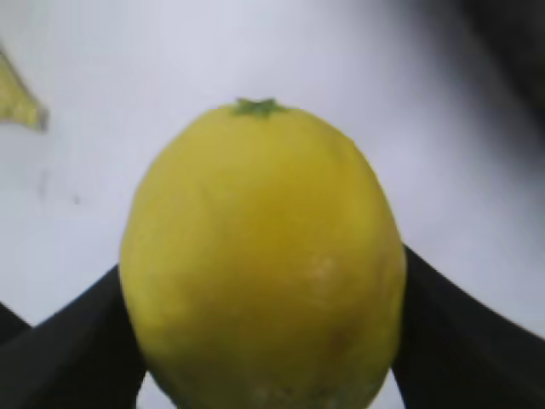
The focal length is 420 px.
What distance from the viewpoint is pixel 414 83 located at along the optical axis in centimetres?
19.9

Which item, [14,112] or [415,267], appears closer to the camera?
[415,267]

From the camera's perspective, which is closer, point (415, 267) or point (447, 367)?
point (447, 367)

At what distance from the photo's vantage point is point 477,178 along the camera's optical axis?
216 mm

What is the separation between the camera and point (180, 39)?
0.633ft

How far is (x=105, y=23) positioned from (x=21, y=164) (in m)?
0.08

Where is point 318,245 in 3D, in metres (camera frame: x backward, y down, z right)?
(-0.070, 0.010, 0.007)

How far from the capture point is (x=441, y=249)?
22.8 centimetres

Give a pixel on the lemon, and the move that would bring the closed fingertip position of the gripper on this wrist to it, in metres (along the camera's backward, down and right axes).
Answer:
(262, 256), offset (0.053, -0.014, -0.001)

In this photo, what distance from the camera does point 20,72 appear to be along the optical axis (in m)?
0.20

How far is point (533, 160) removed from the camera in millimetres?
213

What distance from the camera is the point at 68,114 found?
0.20m

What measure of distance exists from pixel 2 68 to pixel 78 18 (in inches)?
1.81

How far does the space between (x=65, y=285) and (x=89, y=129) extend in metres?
0.09

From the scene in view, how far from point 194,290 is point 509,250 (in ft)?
0.70

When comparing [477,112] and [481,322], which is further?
[477,112]

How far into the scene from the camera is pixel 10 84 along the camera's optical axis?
0.660ft

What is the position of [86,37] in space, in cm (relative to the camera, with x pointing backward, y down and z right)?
(-19.2, -6.9, -8.6)
